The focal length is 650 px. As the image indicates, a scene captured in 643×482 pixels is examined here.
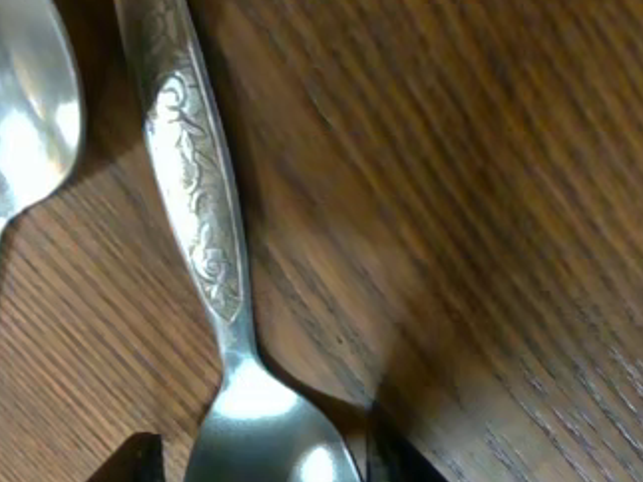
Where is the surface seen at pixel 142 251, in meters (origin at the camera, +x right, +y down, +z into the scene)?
(-0.027, 0.002, 0.094)

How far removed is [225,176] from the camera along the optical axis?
0.088 m

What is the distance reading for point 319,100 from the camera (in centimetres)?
8.6

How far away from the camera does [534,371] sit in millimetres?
93

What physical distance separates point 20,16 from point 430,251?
2.48 inches

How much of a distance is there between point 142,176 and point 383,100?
3.5 cm

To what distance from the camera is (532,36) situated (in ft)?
0.268

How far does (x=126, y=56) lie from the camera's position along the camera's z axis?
86mm

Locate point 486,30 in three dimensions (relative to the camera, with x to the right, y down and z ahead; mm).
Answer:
(20, -26, 82)

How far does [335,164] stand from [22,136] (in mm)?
44

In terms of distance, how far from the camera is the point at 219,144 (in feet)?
0.285

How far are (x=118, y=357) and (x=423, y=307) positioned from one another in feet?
0.154

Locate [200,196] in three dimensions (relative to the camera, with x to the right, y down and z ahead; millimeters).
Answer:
(-17, -6, 89)

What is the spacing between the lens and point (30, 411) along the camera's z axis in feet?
0.337

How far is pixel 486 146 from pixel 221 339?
46mm

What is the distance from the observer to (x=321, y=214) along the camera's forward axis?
90 millimetres

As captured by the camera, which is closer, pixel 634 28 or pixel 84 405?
pixel 634 28

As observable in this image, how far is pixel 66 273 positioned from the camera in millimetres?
96
